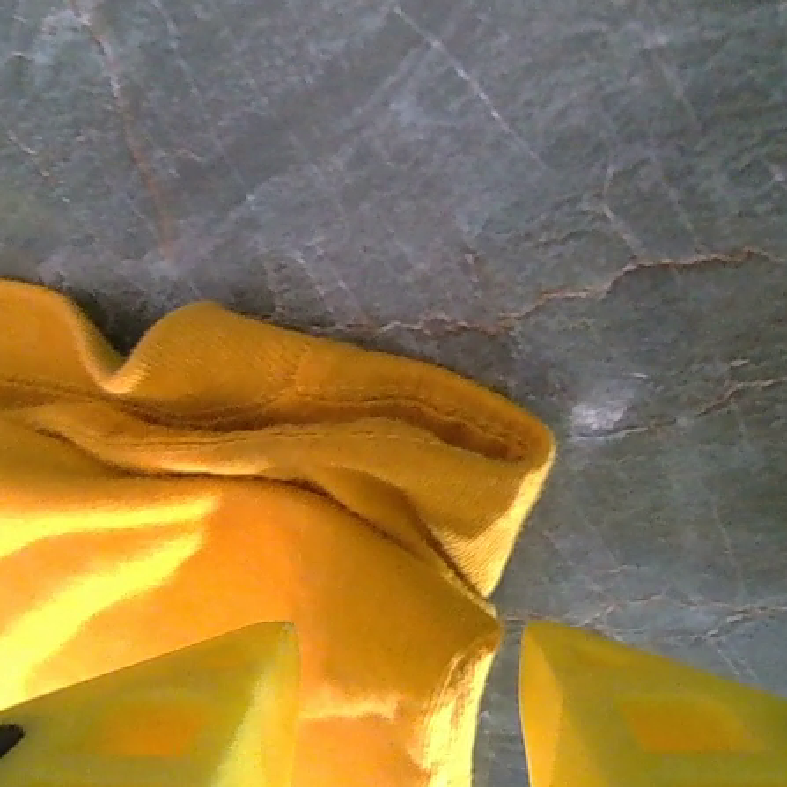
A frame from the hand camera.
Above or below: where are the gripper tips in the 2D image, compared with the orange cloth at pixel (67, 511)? The gripper tips appear below the orange cloth at pixel (67, 511) in the 2D image.
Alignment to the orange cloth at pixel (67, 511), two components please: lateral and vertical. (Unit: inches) The sideways and vertical offset from the gripper's axis to the orange cloth is 2.1 inches left and 0.3 inches up.
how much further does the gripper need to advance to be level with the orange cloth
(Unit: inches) Moving straight along its axis, the tool tip reaches the level of the orange cloth after 0.8 inches.
